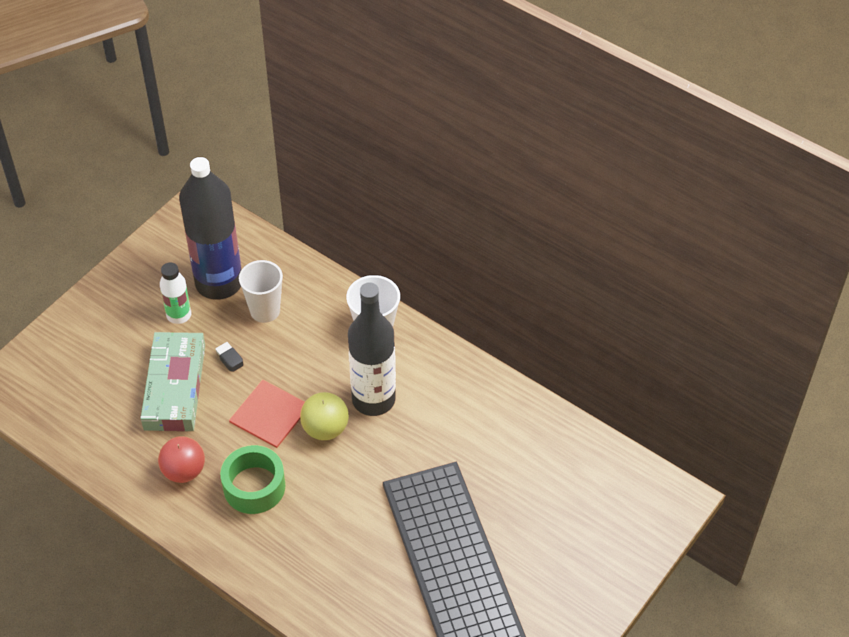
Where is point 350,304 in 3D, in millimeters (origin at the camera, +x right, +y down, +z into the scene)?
(-128, -24, 2688)

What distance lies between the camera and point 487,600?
7.969ft

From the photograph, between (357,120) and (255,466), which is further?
(357,120)

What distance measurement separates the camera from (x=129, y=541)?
10.739ft

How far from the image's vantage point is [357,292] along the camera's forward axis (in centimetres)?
273.3

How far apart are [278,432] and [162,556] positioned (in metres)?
0.757

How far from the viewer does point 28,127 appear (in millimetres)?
4000

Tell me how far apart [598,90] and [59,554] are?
156.0 cm

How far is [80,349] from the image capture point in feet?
8.990

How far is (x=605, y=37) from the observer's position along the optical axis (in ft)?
13.799

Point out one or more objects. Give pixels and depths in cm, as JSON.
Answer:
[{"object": "bottle", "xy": [371, 356], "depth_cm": 251.7}]

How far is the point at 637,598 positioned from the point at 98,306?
1.090 meters

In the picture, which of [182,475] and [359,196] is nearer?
[182,475]

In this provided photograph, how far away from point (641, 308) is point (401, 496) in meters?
0.577

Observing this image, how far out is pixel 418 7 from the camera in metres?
2.610

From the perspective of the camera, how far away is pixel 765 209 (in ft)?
7.898

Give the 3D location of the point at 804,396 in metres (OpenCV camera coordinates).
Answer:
(0.653, 0.135, 2.677)

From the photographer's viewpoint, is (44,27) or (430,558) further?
(44,27)
